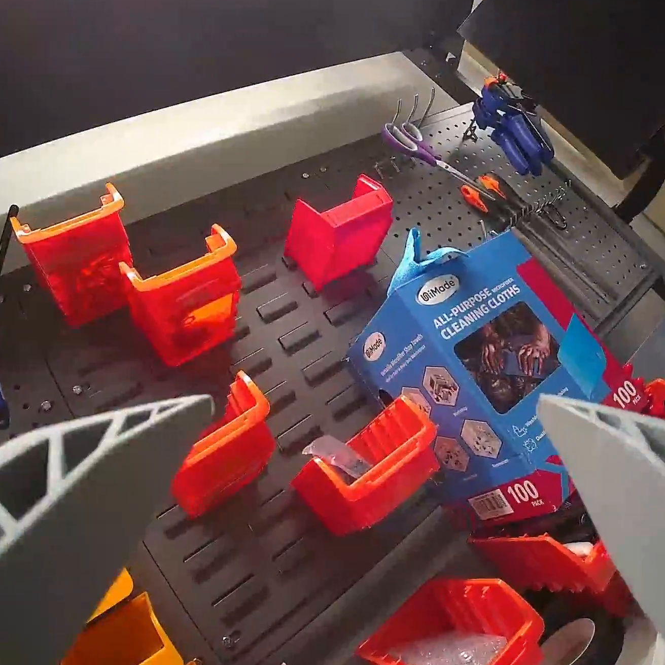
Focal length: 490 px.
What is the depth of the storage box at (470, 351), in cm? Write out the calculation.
Physical span ≈ 23.3 cm
Edges: (417, 275), (569, 493)
Span in the image = √((569 - 417)² + (493 - 275)²) = 266 px
Depth = focal length × physical span / span in the image = 490 × 23.3 / 266 = 42.9 cm
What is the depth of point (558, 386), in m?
0.459
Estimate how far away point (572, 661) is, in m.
0.405
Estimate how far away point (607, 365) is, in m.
0.500
